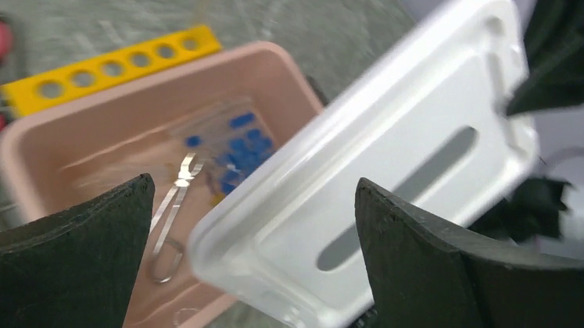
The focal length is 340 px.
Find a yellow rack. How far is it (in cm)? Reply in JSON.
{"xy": [48, 89], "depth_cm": 33.5}
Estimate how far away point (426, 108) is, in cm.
23.7
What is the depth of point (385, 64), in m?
0.219
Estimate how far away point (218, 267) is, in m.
0.227
